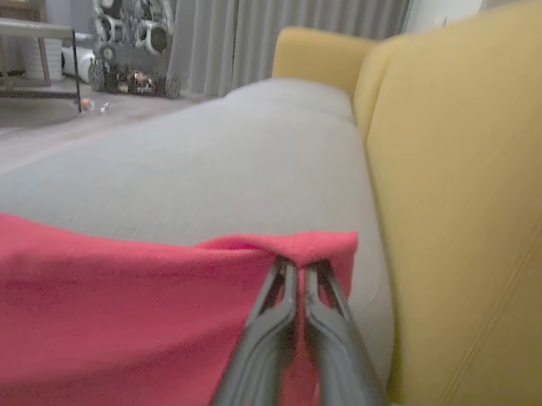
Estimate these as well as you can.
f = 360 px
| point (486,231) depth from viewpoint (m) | 0.257 |
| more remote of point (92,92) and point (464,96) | point (92,92) |
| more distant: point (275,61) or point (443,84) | point (275,61) |
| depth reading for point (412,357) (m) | 0.329 |
